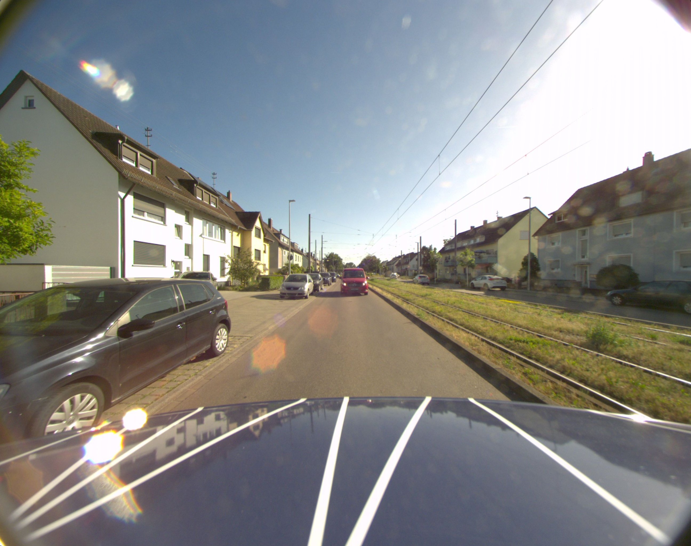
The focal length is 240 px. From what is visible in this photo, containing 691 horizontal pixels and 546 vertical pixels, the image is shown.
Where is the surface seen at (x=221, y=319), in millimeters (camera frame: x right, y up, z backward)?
(-2389, -839, -4641)

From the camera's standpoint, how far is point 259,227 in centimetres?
2936

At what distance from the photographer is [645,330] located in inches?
264

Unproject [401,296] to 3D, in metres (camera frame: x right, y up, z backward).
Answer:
(3.41, -1.32, -15.04)

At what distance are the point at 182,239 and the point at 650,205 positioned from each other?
35255 mm

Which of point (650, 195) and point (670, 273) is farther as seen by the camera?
point (650, 195)

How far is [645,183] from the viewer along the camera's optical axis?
20127 mm

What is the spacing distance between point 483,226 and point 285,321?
172 ft

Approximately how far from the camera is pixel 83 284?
11.2m

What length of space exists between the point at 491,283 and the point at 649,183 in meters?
14.1

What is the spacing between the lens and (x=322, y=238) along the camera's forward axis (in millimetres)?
53965

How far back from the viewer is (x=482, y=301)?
13.2m

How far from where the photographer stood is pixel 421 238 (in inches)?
2159

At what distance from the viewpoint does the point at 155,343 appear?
3.05 meters

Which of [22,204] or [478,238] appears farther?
[478,238]

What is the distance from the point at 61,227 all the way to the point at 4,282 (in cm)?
418

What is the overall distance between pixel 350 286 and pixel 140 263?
12.5 m

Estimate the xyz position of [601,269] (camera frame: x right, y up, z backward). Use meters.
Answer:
(23.00, 0.60, -21.95)

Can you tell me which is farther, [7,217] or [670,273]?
[670,273]

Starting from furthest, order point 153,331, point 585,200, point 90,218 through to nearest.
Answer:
point 585,200 > point 90,218 > point 153,331

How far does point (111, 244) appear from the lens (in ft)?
41.1

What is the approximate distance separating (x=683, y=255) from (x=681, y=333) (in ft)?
59.5

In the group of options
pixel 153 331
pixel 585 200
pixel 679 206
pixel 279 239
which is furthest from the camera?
pixel 279 239
